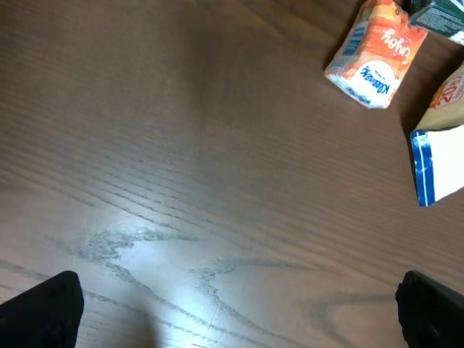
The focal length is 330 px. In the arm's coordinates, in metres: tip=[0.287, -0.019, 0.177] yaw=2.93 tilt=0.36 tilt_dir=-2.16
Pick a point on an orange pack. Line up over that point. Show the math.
Orange pack: pixel (367, 70)
Going straight down, the gripper lands at: (204, 188)
Offset right in the image: about 0.120 m
Offset up in the image: about 0.094 m
Image right, in the arm's axes = (cos(yaw), sin(yaw)) = (cos(2.93), sin(2.93)) = (-0.978, 0.210)
Image up, in the arm's axes = (-sin(yaw), cos(yaw)) = (-0.210, -0.978)
Move = offset right * image right + offset up * image up = 0.120 * (-0.978, 0.210) + 0.094 * (-0.210, -0.978) = (-0.137, -0.067) m
Goal = tip + move = (0.287, -0.019) + (-0.137, -0.067) = (0.150, -0.086) m
Length of the move = sqrt((-0.137)^2 + (-0.067)^2) = 0.153 m
Lined up before the move (within 0.02 m)? 0.153 >= 0.02, so no
